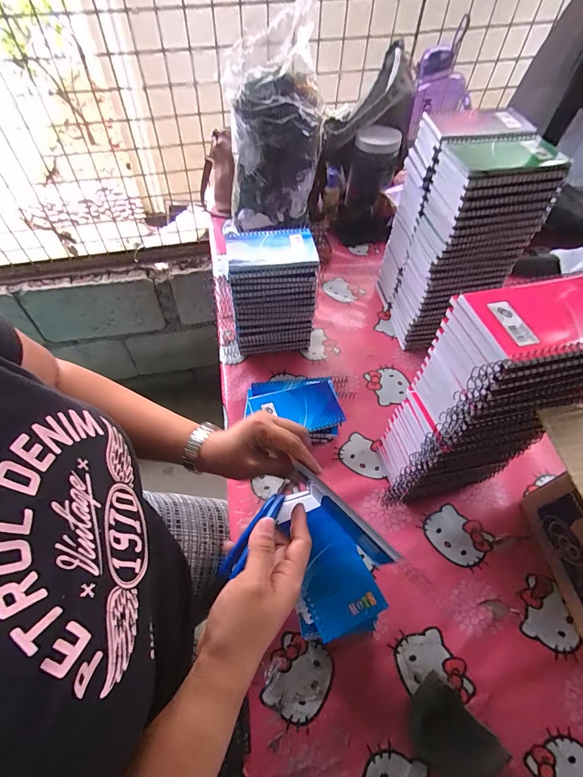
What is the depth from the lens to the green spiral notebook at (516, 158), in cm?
44.4
